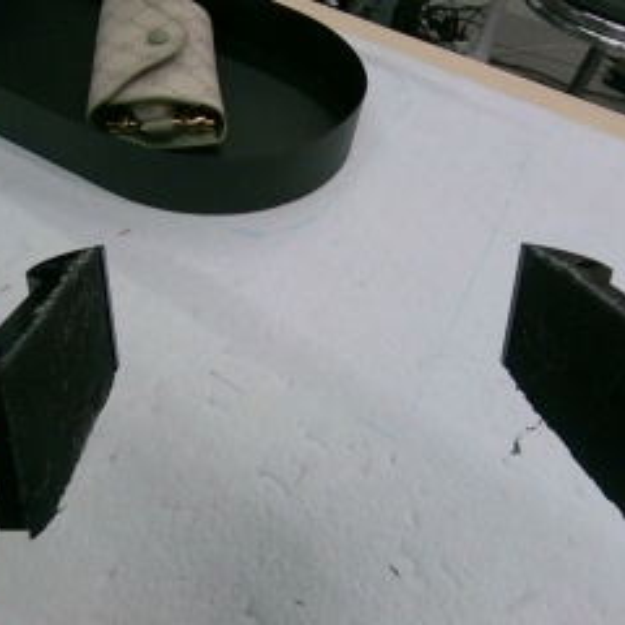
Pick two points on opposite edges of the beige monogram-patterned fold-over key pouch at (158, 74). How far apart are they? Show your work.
Actual size: about 5.6 cm
Opposite edges: (92, 74), (214, 74)
Apparent size = 214 - 92 = 122 px
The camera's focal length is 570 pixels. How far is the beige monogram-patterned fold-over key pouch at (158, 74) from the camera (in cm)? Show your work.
Depth = focal length * actual size / apparent size = 570 * 5.6 / 122 = 26.2 cm
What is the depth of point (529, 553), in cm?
16.7
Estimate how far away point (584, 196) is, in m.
0.283
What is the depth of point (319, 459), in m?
0.178
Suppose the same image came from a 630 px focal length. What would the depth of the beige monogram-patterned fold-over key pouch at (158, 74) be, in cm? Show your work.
Depth = focal length * actual size / apparent size = 630 * 5.6 / 122 = 28.9 cm
